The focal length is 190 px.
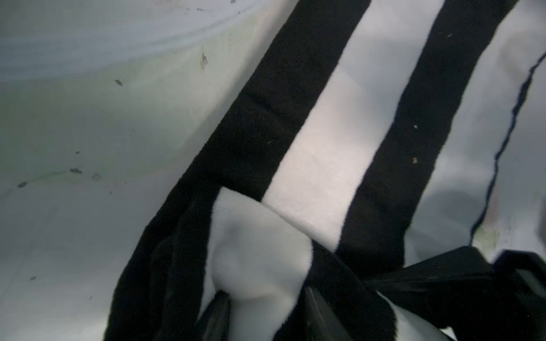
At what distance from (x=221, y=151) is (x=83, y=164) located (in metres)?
0.070

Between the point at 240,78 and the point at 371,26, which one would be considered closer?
the point at 240,78

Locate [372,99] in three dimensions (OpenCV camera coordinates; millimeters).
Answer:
(83, -58, 152)

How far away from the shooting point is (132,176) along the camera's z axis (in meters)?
0.106

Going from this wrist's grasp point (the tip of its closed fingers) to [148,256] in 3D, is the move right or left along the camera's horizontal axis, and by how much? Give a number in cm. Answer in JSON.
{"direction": "left", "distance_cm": 6.5}

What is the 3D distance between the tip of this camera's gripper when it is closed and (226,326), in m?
0.025

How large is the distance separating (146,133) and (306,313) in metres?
0.119

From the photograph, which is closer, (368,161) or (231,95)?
(231,95)

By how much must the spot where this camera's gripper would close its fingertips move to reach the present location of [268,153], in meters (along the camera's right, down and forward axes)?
(0.000, -0.065, 0.030)

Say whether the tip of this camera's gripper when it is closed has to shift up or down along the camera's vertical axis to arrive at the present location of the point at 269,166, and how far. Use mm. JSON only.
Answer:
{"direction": "up", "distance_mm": 57}

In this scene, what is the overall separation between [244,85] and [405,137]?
5.40 inches

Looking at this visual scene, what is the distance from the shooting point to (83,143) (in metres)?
0.100

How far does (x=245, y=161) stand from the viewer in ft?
0.396

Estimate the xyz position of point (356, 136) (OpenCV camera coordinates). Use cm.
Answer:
(6.7, -2.9, 14.5)

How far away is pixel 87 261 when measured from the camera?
0.328 ft

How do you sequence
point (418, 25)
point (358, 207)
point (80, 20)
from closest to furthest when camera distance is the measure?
1. point (80, 20)
2. point (358, 207)
3. point (418, 25)

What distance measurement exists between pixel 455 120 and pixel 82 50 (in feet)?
0.923

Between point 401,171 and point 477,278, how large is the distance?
0.076 meters

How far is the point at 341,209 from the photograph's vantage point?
0.453 feet

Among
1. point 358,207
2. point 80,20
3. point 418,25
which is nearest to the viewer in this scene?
point 80,20

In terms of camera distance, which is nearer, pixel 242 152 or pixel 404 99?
pixel 242 152

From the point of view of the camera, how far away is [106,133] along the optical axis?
0.336 ft

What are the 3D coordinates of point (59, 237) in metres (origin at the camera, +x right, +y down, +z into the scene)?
(-0.106, 0.029, 0.096)

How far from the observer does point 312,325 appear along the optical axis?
0.245 feet

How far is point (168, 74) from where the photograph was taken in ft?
0.365

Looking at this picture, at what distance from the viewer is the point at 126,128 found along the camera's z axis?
0.345 feet

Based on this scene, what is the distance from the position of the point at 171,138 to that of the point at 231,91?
1.81 inches
